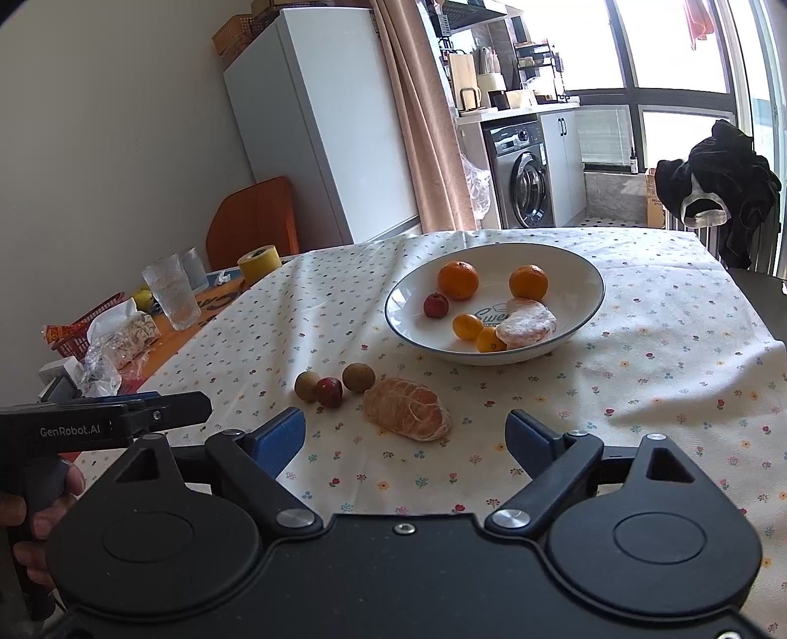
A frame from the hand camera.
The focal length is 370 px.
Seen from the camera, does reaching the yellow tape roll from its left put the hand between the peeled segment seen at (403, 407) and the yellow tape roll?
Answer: No.
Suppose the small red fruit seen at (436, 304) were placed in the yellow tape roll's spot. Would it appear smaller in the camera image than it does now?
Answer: Yes.
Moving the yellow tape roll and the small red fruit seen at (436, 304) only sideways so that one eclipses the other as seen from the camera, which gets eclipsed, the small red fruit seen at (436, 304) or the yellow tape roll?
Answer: The yellow tape roll.
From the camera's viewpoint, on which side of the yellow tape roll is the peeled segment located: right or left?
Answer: Right.
